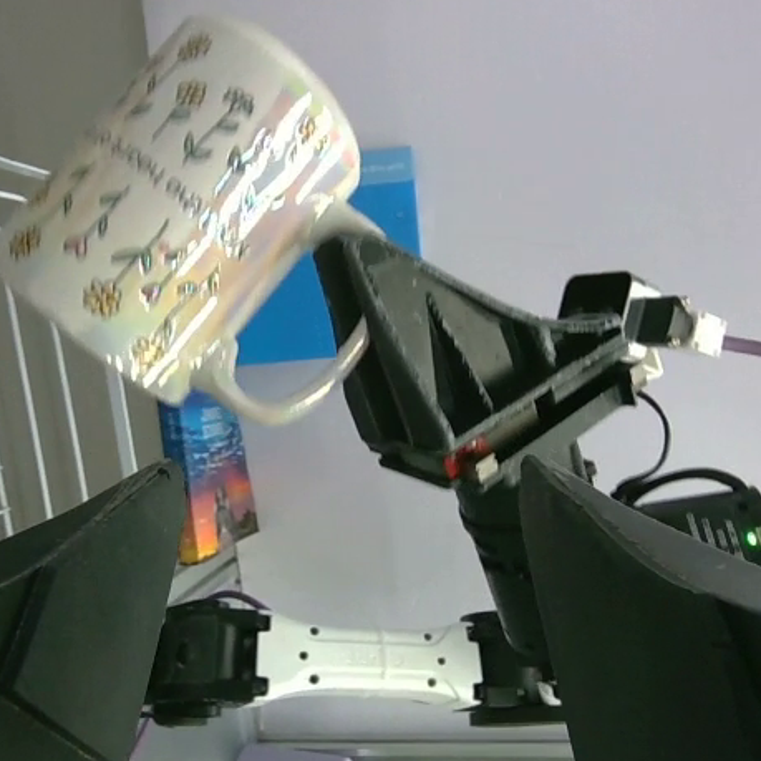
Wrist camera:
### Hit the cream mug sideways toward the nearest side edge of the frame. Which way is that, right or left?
Left.

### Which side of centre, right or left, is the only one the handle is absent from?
Right.

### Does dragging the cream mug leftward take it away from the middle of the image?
Yes.

